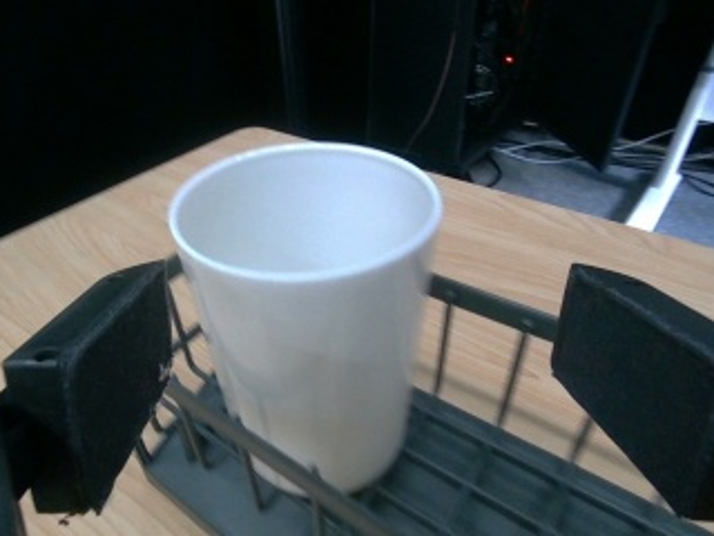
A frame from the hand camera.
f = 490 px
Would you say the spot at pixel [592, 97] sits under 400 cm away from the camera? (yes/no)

yes

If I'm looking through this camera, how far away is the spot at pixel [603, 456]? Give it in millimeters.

About 235 mm.

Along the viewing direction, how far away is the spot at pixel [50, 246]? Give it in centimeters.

It's roughly 38.0 cm from the lens.

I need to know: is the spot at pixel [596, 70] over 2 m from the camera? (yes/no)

no

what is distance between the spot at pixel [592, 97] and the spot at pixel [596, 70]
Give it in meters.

0.078 m or so.

